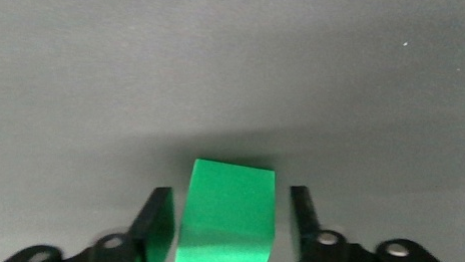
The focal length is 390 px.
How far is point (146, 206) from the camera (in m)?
0.14
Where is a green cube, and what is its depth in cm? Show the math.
Pixel: (225, 241)
Edge pixels: (183, 218), (274, 232)
Size in pixels = √((274 - 183)² + (232 - 218)²) = 92 px
Real size ≈ 3.3 cm
Depth = focal length × real size / size in pixels = 390 × 3.3 / 92 = 14.0 cm
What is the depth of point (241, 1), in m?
0.13
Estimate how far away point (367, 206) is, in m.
0.18
